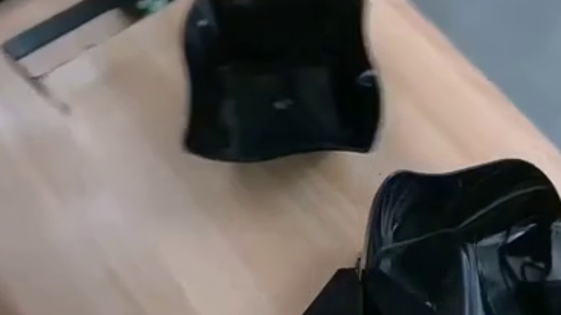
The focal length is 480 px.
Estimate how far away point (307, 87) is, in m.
0.225
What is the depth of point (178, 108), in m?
0.248
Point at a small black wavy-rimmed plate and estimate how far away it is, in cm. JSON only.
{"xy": [279, 66], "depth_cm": 23.1}
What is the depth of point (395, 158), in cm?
24.5
